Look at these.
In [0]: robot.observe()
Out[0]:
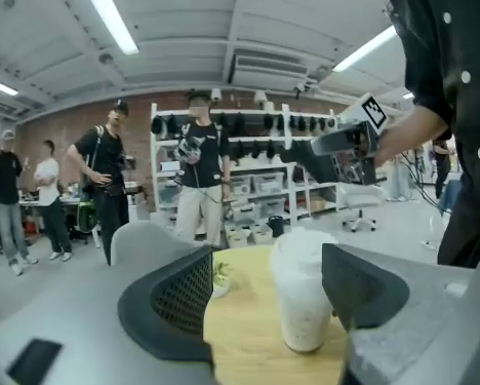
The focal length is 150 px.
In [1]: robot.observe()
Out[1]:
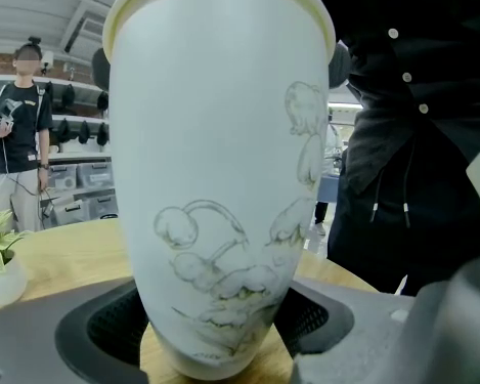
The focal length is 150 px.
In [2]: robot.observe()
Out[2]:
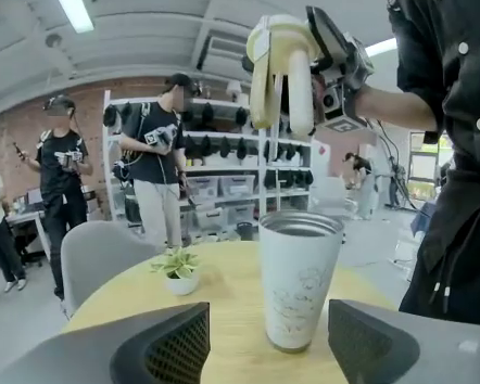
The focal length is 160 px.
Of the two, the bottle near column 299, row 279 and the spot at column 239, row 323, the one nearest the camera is the bottle near column 299, row 279.
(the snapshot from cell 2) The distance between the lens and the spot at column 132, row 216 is 188 centimetres.
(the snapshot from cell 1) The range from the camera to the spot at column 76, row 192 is 117 centimetres.
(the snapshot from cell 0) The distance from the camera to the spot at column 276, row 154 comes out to 228 centimetres.
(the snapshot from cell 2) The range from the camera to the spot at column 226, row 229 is 236 centimetres.
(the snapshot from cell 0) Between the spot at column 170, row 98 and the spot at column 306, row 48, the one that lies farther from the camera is the spot at column 170, row 98.
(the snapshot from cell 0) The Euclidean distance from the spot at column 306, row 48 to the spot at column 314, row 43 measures 17 centimetres.
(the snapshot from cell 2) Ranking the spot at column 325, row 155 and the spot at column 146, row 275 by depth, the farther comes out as the spot at column 325, row 155.
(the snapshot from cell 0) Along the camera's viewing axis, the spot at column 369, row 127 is 18 centimetres out.
